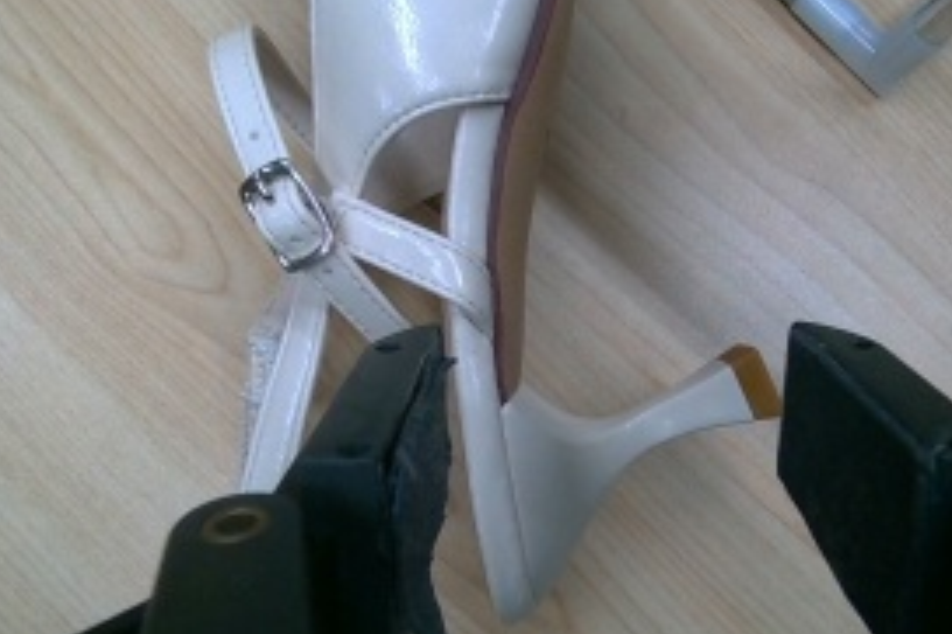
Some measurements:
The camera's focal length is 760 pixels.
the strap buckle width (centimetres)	1
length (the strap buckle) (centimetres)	2
